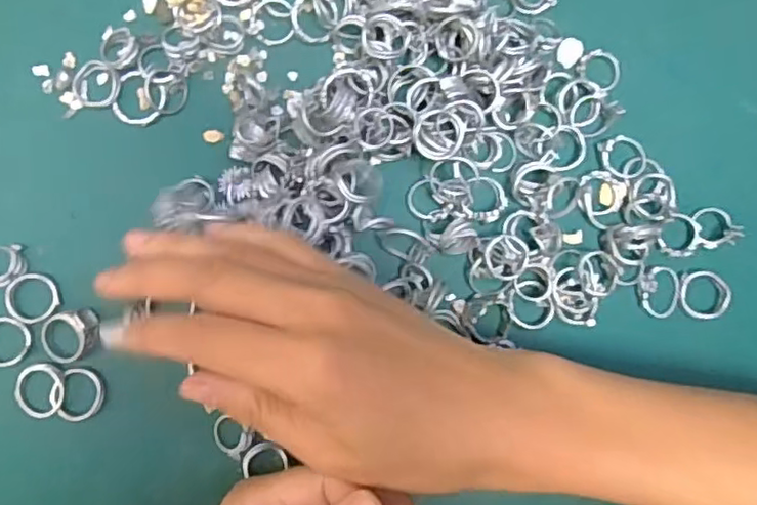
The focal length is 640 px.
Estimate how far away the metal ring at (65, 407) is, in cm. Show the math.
Opposite edges: (81, 367), (81, 422)
Actual span ≈ 2.4 cm
Span in the image = 422 − 367 = 55 px
Distance = focal length × actual span / span in the image = 640 × 2.4 / 55 = 27.9 cm
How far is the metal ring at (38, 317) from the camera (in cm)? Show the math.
Opposite edges: (4, 298), (60, 298)
Actual span ≈ 2.5 cm
Span in the image = 60 − 4 = 56 px
Distance = focal length × actual span / span in the image = 640 × 2.5 / 56 = 28.6 cm
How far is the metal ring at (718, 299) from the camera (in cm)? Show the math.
Opposite edges: (679, 296), (732, 296)
Actual span ≈ 2.5 cm
Span in the image = 732 − 679 = 53 px
Distance = focal length × actual span / span in the image = 640 × 2.5 / 53 = 30.2 cm
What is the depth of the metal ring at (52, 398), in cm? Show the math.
Opposite edges: (39, 363), (39, 419)
Actual span ≈ 2.4 cm
Span in the image = 419 − 363 = 56 px
Distance = focal length × actual span / span in the image = 640 × 2.4 / 56 = 27.4 cm
